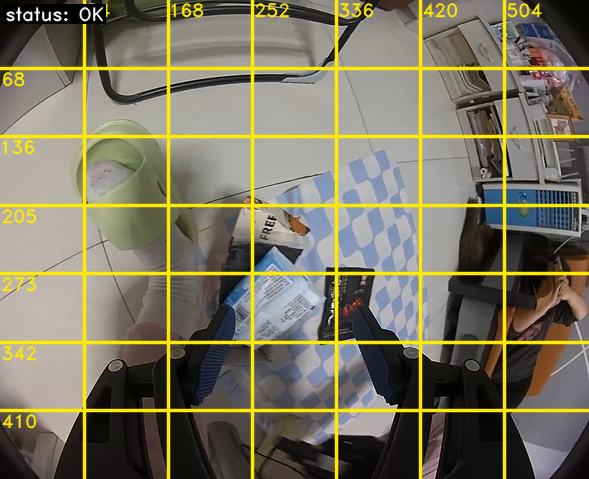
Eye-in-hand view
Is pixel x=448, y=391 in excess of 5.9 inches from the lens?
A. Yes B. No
B
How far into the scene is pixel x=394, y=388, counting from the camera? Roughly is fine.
3 inches.
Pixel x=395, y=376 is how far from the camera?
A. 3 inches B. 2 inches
A
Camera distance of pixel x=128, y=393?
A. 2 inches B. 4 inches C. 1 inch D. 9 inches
A
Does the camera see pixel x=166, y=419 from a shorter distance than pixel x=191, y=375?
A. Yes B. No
A
